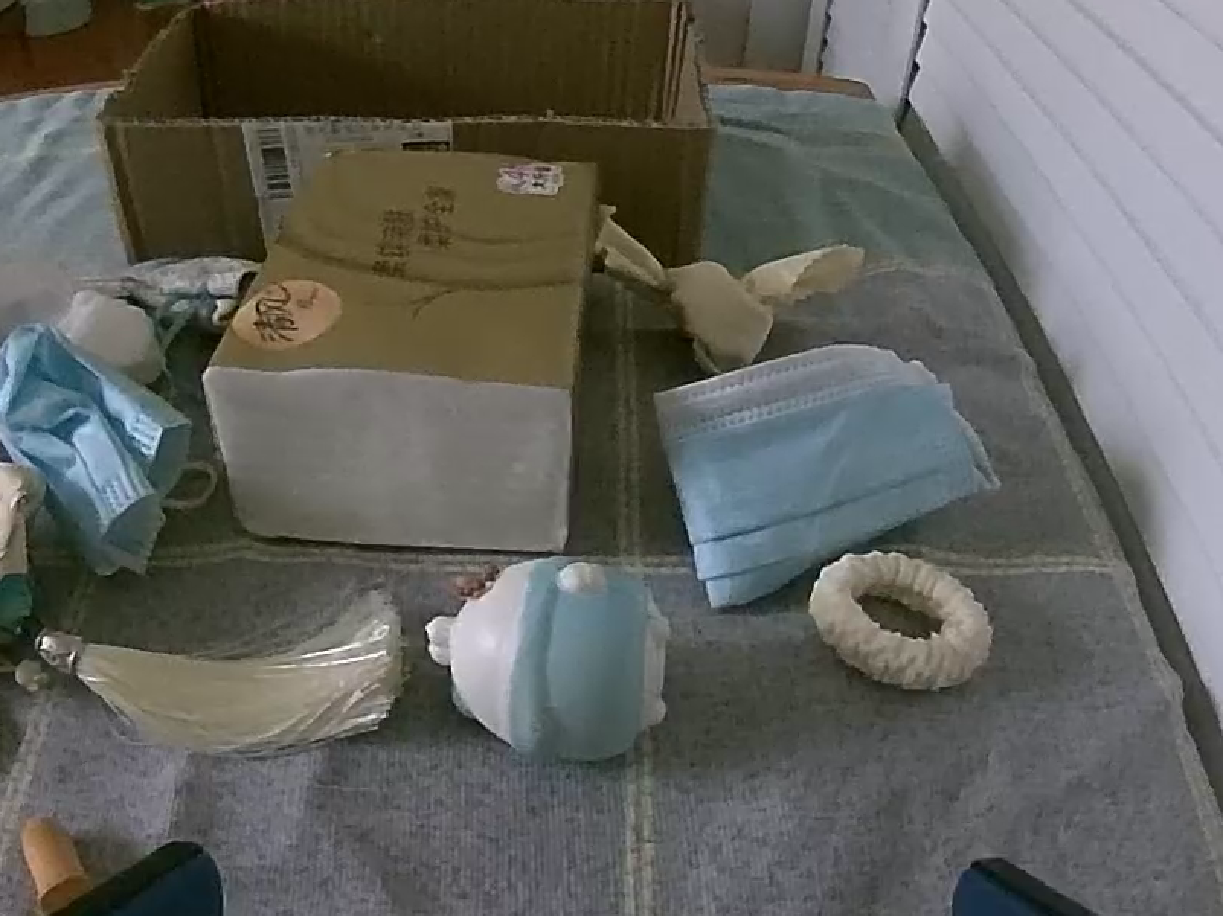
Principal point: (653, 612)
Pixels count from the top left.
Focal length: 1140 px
Input: Where would the cream hair scrunchie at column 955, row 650 be in the camera's coordinate system (x forward, y left, z up)? Give x, y, z in cm.
Output: (27.7, -8.6, -1.2)
